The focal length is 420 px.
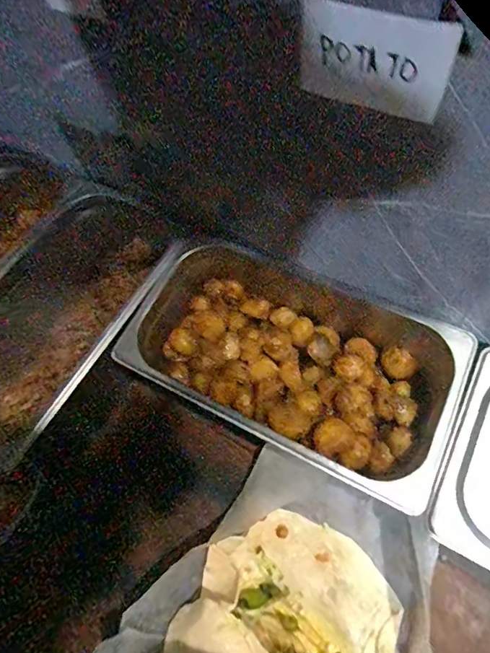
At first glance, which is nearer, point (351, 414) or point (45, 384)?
point (351, 414)

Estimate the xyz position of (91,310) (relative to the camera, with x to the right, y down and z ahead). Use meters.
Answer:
(-0.205, -0.022, 0.570)

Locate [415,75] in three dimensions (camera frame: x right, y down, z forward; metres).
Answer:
(0.096, -0.142, 0.228)

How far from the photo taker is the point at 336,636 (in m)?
0.390

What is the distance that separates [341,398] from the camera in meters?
0.443

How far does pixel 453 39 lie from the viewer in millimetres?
205

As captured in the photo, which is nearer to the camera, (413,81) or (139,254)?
(413,81)

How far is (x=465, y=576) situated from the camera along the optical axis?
0.415 m

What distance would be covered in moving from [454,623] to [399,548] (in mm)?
78

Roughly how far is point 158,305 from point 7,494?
0.248 meters

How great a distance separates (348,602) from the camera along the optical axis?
0.402 m

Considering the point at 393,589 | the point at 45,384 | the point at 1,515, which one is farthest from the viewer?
the point at 45,384

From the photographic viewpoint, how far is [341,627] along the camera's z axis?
1.291 ft

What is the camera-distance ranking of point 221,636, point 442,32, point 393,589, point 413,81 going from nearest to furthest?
point 442,32 → point 413,81 → point 221,636 → point 393,589

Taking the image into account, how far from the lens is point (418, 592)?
39.9 centimetres

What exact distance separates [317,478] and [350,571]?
0.286ft

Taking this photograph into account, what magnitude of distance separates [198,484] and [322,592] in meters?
0.160

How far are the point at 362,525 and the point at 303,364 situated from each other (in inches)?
6.83

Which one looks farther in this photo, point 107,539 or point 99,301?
point 99,301

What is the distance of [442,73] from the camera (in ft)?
0.723

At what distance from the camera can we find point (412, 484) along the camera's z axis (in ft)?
1.169

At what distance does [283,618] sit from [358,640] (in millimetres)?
67

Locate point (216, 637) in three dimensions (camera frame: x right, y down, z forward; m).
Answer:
(-0.024, 0.259, 0.368)
